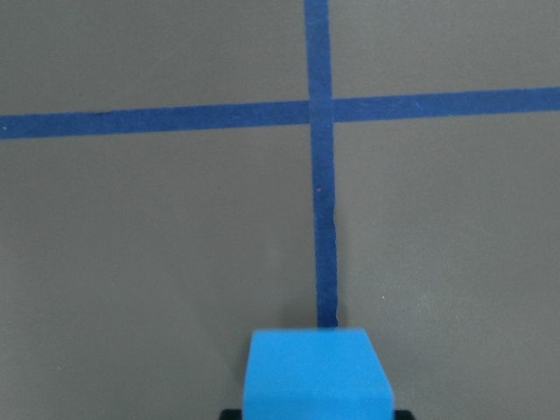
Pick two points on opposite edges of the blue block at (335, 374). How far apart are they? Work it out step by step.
True span ≈ 4.7 cm
Edges: (246, 374), (385, 374)
Apparent span = 385 − 246 = 139 px
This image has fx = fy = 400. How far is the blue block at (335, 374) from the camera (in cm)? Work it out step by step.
Depth = focal length × true span ÷ apparent span = 400 × 4.7 ÷ 139 = 13.5 cm
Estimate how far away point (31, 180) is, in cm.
17.9
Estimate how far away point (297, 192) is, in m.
0.18
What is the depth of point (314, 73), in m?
0.17
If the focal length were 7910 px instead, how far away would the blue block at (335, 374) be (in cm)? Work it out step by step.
Depth = focal length × true span ÷ apparent span = 7910 × 4.7 ÷ 139 = 267.5 cm
